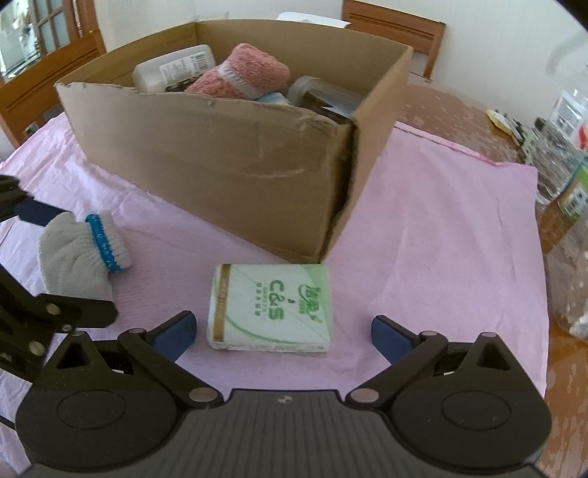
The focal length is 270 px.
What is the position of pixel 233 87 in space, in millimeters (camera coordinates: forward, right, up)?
(189, -41, 133)

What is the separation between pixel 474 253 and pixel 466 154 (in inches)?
6.40

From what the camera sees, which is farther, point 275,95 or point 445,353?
point 275,95

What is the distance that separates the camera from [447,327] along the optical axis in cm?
15.1

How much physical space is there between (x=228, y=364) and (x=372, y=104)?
14.4 cm

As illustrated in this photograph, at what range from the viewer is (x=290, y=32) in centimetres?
23.5

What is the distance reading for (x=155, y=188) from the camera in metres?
0.195

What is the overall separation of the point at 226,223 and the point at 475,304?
0.606 ft

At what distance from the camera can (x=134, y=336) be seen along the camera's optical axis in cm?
8.1

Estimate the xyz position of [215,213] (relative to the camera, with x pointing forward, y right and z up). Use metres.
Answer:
(0.174, -0.045, 0.026)

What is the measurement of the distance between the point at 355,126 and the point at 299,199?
0.045 metres

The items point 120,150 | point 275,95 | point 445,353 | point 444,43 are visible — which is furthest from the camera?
point 444,43

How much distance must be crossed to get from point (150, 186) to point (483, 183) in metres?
0.330

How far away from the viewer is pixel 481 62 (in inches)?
24.61

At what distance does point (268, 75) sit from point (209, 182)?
11.4cm

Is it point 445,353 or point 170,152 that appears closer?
point 445,353

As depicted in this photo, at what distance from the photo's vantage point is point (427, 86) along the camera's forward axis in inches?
16.20

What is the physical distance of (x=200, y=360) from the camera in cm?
13.9

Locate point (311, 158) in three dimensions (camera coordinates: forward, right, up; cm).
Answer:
(10.1, 1.1, 3.6)

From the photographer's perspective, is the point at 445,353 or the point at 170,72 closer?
the point at 445,353

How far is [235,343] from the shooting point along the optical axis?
129 mm

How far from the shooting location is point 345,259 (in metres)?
0.179

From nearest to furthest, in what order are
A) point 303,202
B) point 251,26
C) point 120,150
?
point 303,202 → point 120,150 → point 251,26
